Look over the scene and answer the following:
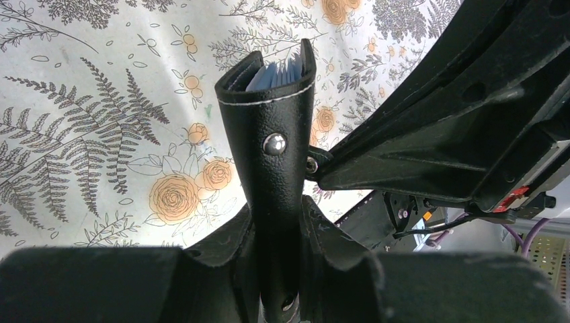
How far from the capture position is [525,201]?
13.8 cm

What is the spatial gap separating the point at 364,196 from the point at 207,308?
35.2 centimetres

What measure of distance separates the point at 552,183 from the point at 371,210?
259mm

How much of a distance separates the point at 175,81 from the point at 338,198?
0.719 ft

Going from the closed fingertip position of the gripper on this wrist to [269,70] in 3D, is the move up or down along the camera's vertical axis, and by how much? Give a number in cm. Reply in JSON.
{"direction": "up", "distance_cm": 4.8}

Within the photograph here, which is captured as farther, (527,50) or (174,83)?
(174,83)

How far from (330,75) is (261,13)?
10.6cm

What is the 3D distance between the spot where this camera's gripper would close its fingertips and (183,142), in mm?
130

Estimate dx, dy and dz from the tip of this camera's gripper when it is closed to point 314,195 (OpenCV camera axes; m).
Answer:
(0.034, 0.016, 0.176)

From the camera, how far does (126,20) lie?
218mm

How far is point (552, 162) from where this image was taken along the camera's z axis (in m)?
0.119

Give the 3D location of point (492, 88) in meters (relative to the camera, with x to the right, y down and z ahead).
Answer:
(0.075, -0.028, 0.104)

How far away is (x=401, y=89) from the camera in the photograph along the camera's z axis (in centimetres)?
13.2

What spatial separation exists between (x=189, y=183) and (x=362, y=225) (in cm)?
22.7

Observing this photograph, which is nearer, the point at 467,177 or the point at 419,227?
the point at 467,177

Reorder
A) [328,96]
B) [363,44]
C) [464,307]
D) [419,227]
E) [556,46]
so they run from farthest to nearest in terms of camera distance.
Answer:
[419,227]
[363,44]
[328,96]
[556,46]
[464,307]

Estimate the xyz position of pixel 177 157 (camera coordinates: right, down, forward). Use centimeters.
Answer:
(-9.0, -0.6, 23.8)

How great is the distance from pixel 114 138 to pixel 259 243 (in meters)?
0.177

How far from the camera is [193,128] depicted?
0.810 feet

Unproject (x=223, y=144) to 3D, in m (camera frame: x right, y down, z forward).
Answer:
(-0.057, -0.018, 0.263)

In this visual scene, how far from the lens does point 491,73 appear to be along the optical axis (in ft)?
0.342

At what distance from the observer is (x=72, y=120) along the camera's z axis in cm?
19.7

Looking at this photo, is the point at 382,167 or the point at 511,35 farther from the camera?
the point at 382,167

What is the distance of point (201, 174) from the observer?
0.819 ft

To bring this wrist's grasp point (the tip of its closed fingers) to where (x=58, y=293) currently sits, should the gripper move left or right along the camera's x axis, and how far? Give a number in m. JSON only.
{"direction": "left", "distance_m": 0.022}

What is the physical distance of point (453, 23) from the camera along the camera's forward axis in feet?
0.397

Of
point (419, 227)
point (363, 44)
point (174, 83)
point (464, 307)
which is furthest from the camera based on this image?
point (419, 227)
